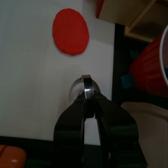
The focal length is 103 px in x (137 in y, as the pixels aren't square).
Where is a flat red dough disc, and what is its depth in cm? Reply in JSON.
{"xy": [71, 32], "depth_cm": 22.0}
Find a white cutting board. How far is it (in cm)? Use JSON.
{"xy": [39, 86], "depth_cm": 20.8}
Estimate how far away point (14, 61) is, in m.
0.21
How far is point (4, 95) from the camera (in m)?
0.20
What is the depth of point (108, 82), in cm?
23.1
